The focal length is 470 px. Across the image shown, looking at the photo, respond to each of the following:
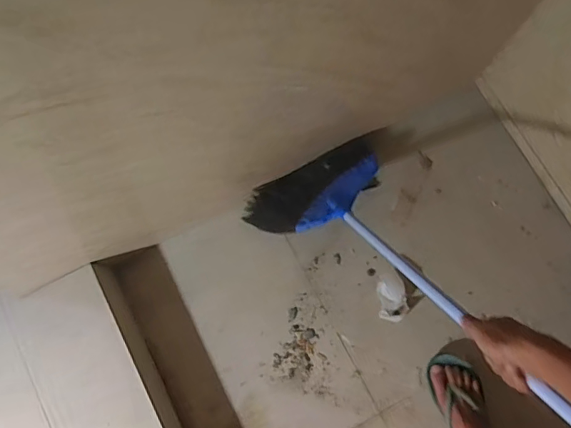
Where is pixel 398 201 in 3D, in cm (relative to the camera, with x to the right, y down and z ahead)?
(26.4, -2.9, 111.8)

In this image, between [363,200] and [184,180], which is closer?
[184,180]

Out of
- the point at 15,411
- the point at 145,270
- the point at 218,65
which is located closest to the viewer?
the point at 218,65

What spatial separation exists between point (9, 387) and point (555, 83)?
1.24 m

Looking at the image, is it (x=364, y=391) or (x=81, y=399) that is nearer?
(x=81, y=399)

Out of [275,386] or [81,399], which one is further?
[275,386]

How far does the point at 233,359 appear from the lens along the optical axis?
1040 mm

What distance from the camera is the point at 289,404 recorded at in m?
1.02

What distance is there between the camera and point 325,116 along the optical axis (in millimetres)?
915

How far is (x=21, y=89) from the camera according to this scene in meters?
0.42

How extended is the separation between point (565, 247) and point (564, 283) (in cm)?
7.9

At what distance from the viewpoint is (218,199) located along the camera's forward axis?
3.499 feet

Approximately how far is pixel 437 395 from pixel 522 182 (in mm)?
516

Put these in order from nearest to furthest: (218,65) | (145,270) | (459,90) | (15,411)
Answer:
(218,65)
(15,411)
(145,270)
(459,90)

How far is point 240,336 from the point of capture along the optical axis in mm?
1053

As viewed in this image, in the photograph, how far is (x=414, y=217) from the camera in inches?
43.81

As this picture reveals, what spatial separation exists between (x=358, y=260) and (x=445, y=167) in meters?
0.30

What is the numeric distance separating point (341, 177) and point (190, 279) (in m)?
0.41

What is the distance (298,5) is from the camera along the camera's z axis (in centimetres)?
51.6

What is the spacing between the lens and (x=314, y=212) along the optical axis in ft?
3.30

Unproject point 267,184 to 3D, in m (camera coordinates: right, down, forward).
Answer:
(-0.042, -0.068, 1.083)

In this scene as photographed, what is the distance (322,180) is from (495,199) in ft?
1.31

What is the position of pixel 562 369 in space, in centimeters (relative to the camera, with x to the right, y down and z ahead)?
(26.1, 14.7, 45.7)
